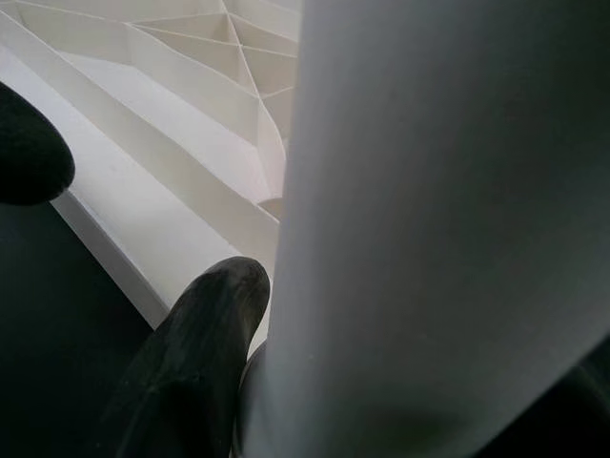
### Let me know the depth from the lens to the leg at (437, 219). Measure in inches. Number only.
1.9

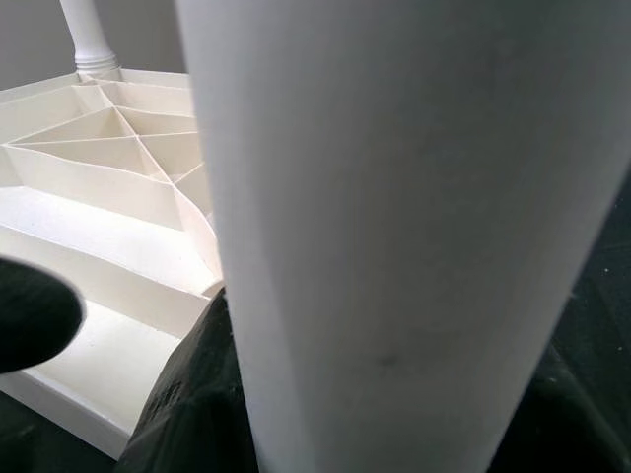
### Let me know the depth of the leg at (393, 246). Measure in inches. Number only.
1.9

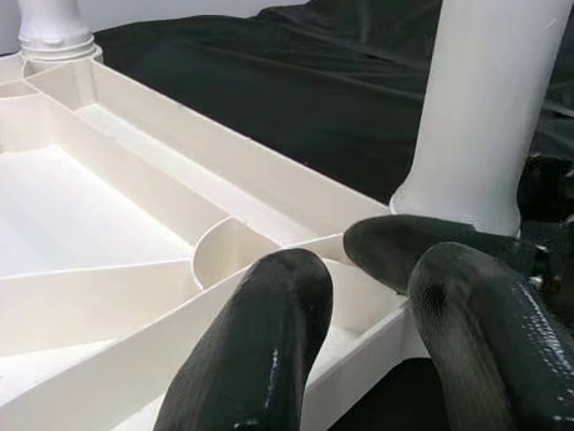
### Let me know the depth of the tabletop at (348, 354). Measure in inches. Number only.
6.0

